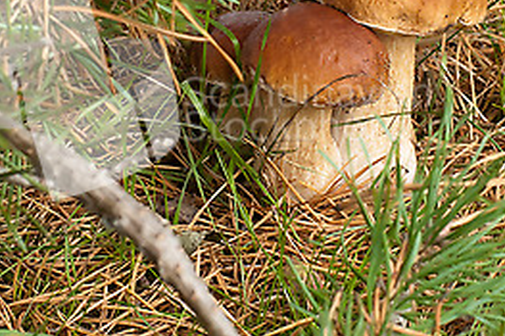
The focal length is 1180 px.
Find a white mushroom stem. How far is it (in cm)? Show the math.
Pixel: (381, 120)
Edge pixels: (360, 187), (408, 37)
Size in the image = sqrt((408 - 360)^2 + (187 - 37)^2) = 157 px
Actual size ≈ 7.4 cm
Distance from the camera = focal length * actual size / size in the image = 1180 * 7.4 / 157 = 55.6 cm
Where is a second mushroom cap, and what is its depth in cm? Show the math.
Pixel: (317, 56)
Edge pixels: (246, 39), (386, 73)
Size in the image = sqrt((386 - 246)^2 + (73 - 39)^2) = 144 px
Actual size ≈ 6.3 cm
Distance from the camera = focal length * actual size / size in the image = 1180 * 6.3 / 144 = 51.6 cm
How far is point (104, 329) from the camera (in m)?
0.471
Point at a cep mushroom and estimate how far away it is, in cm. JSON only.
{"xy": [390, 6], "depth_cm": 51.6}
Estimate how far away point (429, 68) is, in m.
0.589
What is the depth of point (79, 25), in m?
0.374
